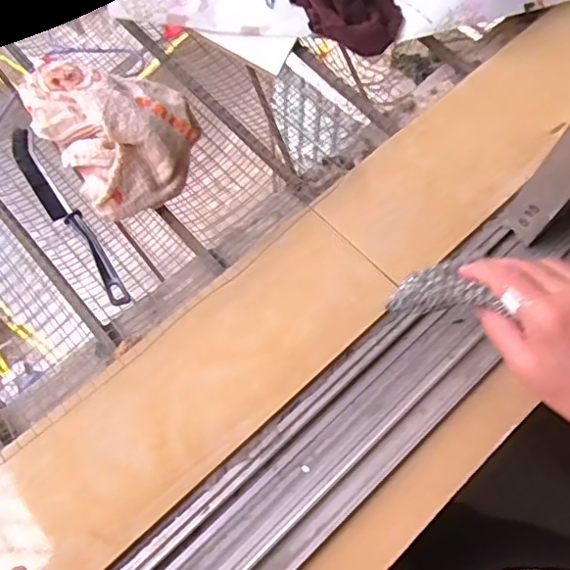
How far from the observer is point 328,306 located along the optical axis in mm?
460

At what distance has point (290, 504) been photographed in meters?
0.411

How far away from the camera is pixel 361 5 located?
0.563 m

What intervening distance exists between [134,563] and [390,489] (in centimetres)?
18.6

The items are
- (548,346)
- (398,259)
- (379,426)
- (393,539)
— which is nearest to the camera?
(548,346)

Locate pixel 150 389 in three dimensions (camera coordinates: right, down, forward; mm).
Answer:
(-102, 79, 431)

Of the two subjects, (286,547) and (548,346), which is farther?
(286,547)

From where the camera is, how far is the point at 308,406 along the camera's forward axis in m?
0.439

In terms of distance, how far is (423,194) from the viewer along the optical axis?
502 mm

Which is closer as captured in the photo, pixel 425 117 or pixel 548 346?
pixel 548 346

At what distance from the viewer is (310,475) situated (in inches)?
16.52

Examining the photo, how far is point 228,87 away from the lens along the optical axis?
582 millimetres

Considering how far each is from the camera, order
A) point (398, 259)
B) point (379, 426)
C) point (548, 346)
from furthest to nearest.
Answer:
point (398, 259) → point (379, 426) → point (548, 346)

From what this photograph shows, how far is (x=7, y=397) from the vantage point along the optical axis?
1.480ft

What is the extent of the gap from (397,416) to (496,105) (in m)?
0.314

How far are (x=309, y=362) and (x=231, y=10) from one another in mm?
378

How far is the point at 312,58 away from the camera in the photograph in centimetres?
58.6

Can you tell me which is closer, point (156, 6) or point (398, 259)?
point (398, 259)

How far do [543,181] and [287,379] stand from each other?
0.242m

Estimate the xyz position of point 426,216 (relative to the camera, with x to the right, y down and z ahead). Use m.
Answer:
(0.123, -0.059, 0.493)

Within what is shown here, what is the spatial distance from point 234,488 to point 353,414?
0.342 ft

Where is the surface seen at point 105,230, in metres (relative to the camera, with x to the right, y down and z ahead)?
(-0.164, -0.050, 0.519)

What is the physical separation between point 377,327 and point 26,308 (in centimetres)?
30.5
